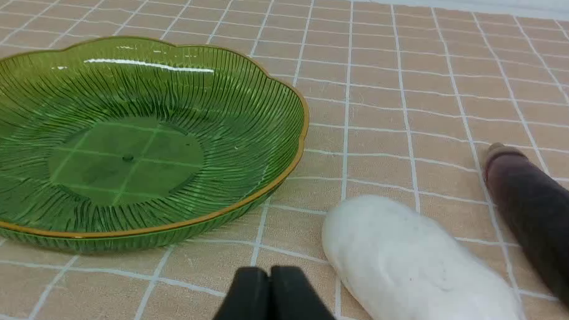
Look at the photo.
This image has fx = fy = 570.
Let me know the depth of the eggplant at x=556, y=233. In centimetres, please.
About 31.7 centimetres
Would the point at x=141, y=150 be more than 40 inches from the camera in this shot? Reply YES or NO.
NO
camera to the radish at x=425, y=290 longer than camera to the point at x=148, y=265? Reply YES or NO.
NO
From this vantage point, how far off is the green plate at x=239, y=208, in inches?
About 12.4 inches
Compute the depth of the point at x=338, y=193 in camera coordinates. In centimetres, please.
About 38.6 centimetres
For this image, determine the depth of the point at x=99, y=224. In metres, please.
About 0.340 metres
